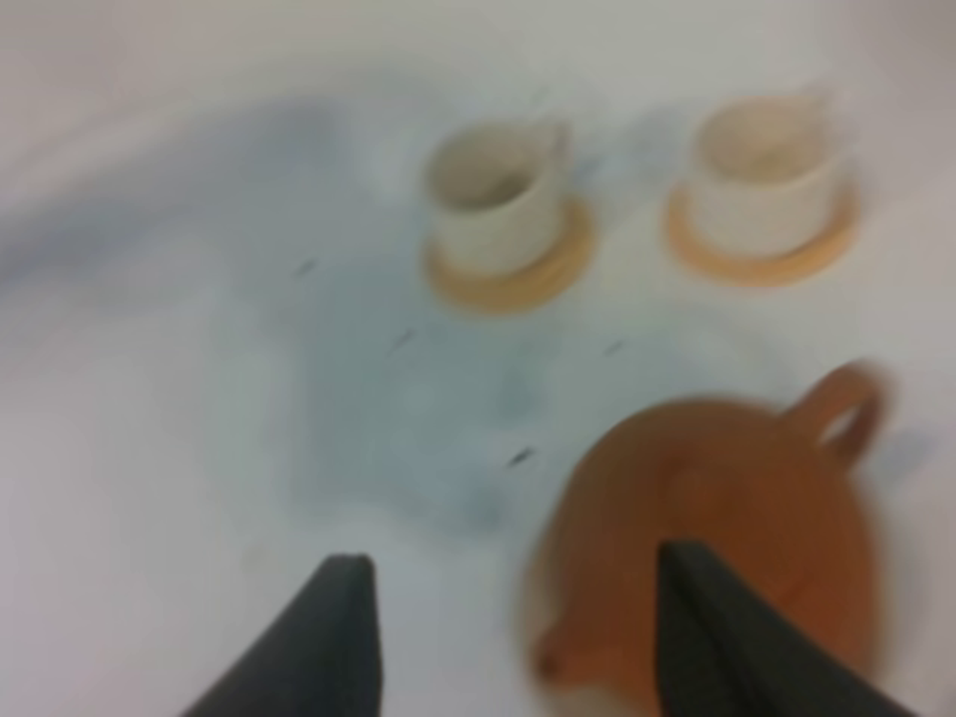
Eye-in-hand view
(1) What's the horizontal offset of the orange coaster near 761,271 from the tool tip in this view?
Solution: Looks like 111 mm to the right.
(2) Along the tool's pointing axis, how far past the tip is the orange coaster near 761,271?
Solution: Estimated 231 mm.
